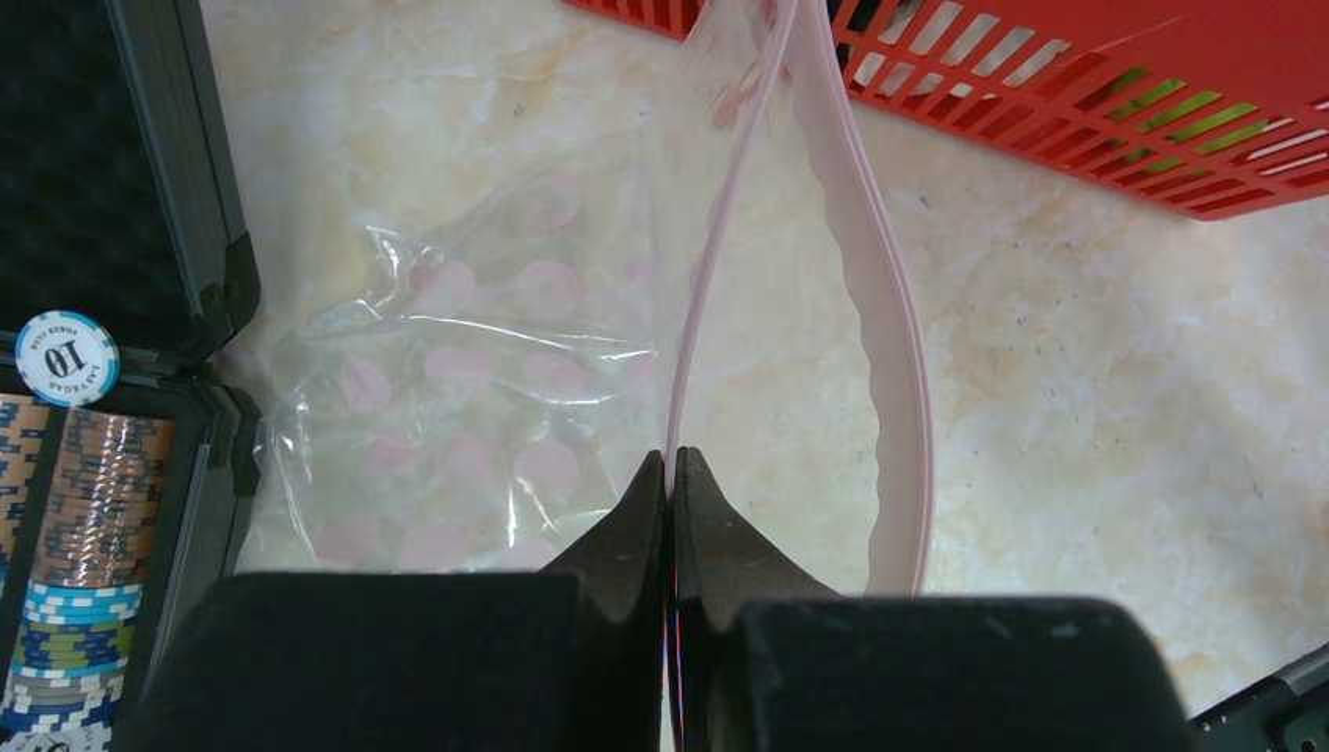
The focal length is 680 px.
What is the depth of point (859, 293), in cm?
36.0
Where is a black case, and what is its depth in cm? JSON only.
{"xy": [157, 140], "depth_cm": 23.2}
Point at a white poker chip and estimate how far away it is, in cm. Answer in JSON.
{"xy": [65, 357], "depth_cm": 27.6}
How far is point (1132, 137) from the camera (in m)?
0.305
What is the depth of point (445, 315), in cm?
34.7
